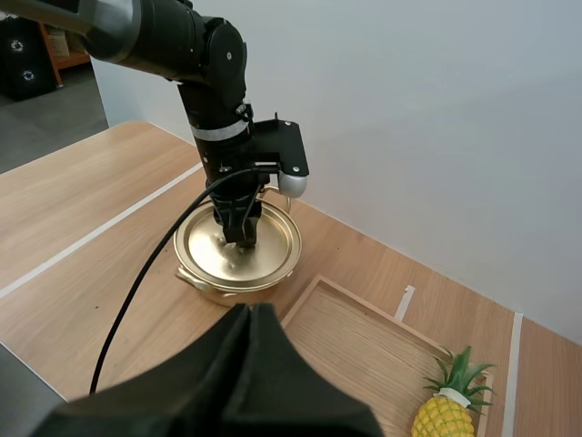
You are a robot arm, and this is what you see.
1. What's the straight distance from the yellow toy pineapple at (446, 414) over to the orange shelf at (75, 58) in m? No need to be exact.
Approx. 2.60 meters.
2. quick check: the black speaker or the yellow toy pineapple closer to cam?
The yellow toy pineapple.
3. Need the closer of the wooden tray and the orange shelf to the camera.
The wooden tray.
